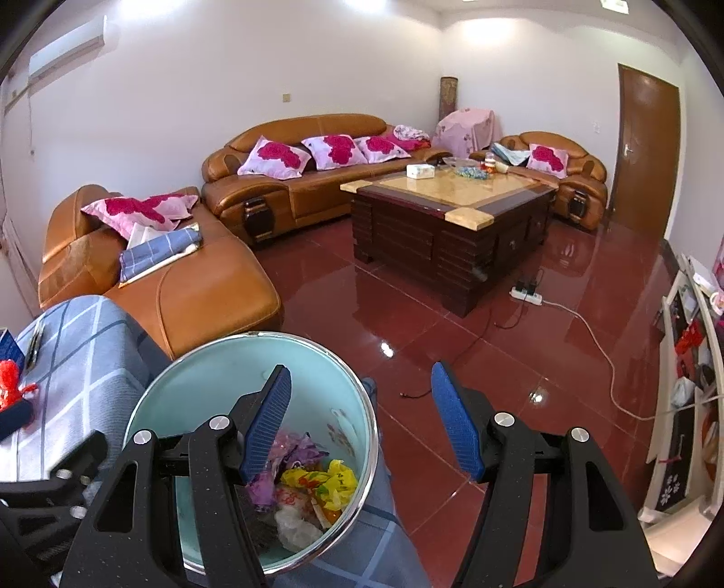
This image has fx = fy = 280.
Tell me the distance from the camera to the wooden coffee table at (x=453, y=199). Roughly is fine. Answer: around 1.1 meters
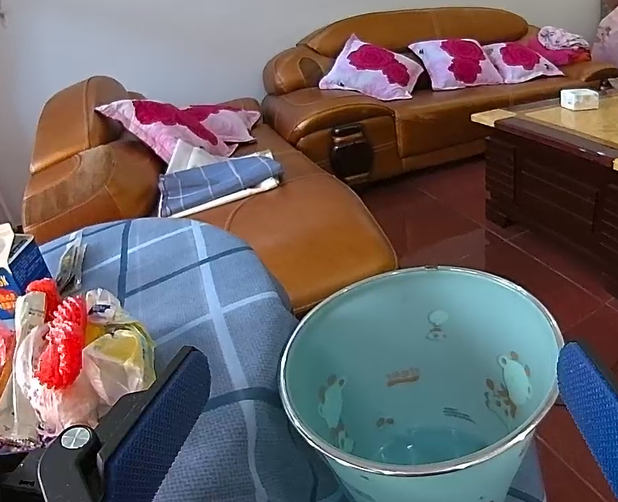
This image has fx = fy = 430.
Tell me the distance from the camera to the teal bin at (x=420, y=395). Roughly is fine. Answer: around 0.5 meters
